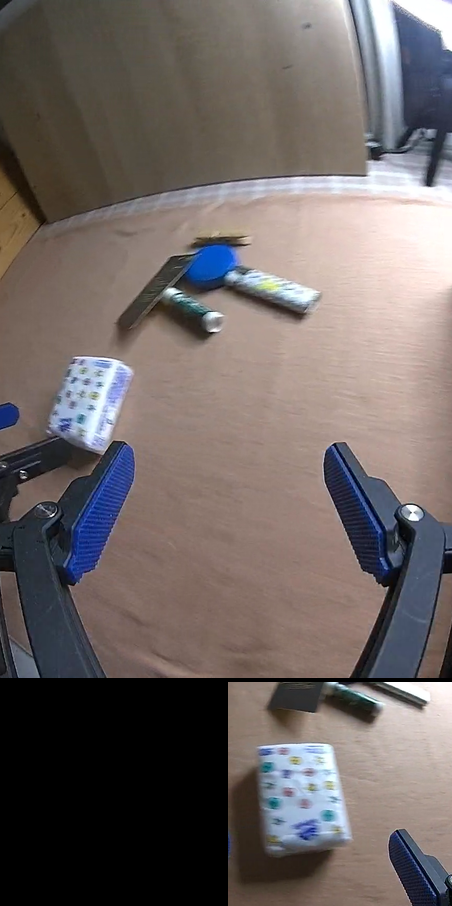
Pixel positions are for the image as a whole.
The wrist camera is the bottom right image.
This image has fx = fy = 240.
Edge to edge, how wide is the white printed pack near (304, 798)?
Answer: Approximately 5.6 centimetres.
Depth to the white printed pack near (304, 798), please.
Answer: Approximately 15.3 centimetres.
